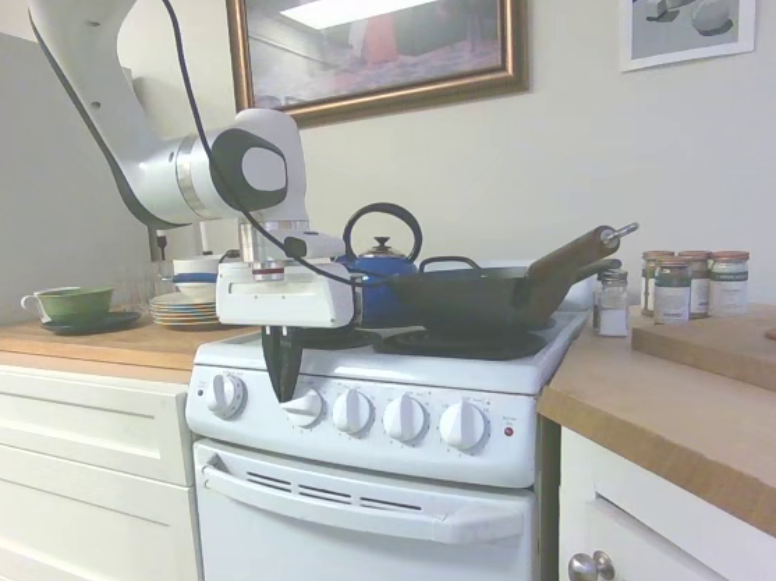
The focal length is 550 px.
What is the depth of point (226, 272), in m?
0.71
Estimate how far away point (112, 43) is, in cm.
53.4
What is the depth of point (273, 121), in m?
0.63
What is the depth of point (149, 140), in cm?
60.4
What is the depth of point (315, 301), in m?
0.63
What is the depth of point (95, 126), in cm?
56.3
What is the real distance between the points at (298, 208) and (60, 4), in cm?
29.5
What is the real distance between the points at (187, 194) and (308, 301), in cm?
17.5
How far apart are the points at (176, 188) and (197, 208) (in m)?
0.03
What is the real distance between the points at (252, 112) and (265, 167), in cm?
9.2
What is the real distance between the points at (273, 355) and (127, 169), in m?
0.27
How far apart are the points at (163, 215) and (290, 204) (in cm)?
14.0
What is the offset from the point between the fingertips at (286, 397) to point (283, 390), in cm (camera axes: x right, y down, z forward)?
-0.1, -1.1, -1.3
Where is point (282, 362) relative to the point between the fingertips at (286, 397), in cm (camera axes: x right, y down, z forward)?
-0.3, -4.6, -1.7
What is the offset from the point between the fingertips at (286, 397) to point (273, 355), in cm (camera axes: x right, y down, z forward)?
-1.4, -5.4, -1.0
